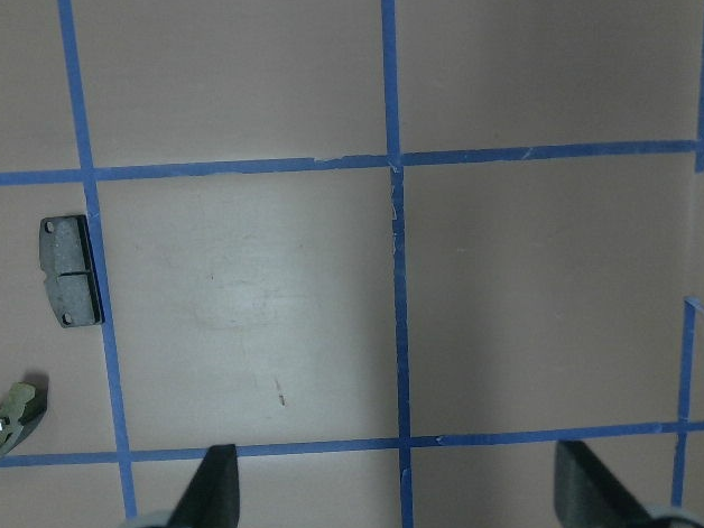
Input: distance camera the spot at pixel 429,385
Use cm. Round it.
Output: Around 44cm
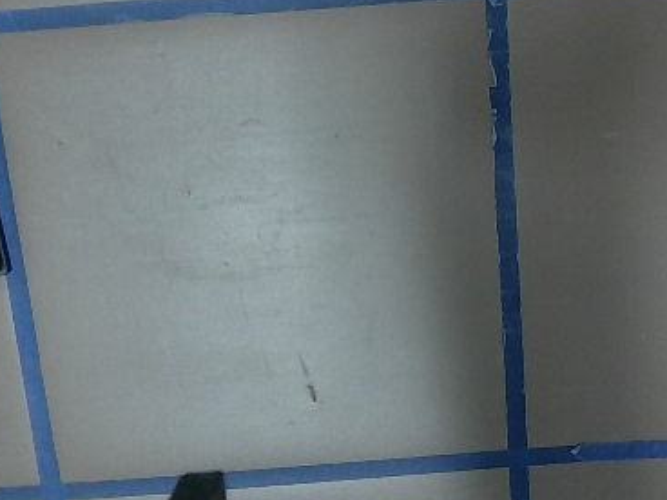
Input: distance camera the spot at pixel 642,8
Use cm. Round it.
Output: Around 37cm
